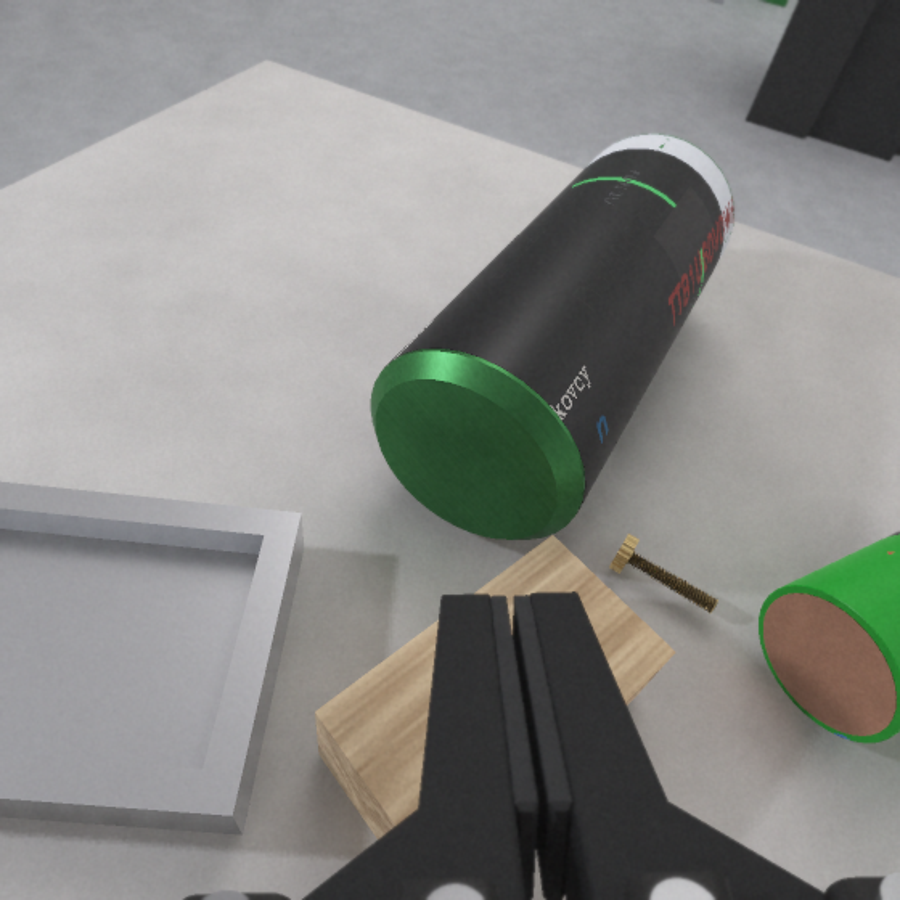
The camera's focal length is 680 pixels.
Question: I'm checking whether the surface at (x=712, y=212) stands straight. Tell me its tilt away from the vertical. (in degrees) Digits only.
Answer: 43

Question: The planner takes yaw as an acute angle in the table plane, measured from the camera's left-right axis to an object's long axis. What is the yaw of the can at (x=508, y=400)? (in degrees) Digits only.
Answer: 60

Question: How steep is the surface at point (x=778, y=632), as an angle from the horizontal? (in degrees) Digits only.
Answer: 90

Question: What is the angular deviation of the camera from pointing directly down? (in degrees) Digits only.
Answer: 41

